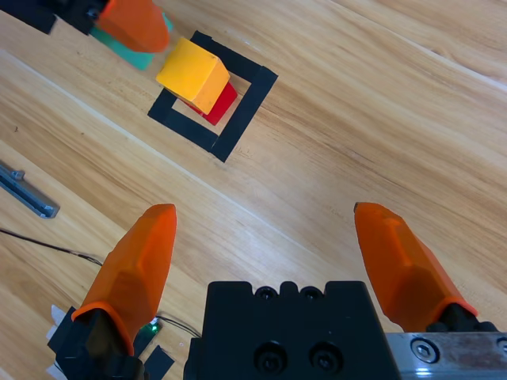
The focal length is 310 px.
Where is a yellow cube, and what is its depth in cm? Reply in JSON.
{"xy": [194, 74], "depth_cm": 23.9}
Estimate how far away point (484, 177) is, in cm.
27.4
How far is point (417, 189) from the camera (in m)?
0.28
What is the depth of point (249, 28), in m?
0.31
